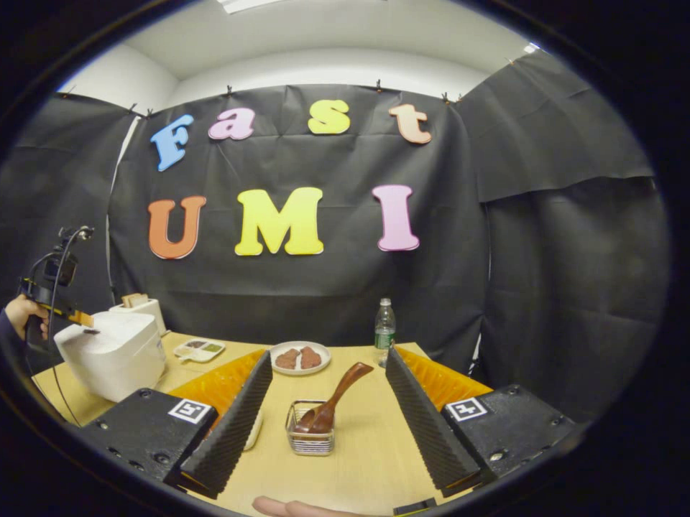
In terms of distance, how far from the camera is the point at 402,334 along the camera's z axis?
923mm

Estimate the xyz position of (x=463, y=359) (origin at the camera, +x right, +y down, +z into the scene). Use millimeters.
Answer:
(618, 571, 948)

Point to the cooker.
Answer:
[112, 352]

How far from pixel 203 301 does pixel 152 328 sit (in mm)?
404

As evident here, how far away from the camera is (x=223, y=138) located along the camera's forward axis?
0.860 metres

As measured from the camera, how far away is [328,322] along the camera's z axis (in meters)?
0.875

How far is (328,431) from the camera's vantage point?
0.842 feet

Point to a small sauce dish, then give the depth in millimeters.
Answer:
(198, 350), 605 millimeters

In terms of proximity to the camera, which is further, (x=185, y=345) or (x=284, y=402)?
(x=185, y=345)

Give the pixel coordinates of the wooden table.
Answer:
(360, 452)

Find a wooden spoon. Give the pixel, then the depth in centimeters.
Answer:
(332, 406), 30.2 centimeters

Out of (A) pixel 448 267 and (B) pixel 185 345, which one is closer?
(B) pixel 185 345

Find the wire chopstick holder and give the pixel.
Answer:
(310,438)

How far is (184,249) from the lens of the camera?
2.629 feet

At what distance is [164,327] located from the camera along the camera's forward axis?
0.688 metres

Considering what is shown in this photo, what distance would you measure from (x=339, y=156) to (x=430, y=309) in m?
0.866

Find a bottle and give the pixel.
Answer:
[384,327]

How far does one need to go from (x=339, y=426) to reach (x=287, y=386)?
20.8cm

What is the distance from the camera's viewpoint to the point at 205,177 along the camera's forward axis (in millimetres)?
836

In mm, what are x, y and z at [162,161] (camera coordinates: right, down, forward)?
(-915, -582, 792)

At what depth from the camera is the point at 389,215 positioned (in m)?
0.911

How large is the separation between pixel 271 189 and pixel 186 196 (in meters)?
0.404

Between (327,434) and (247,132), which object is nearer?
(327,434)
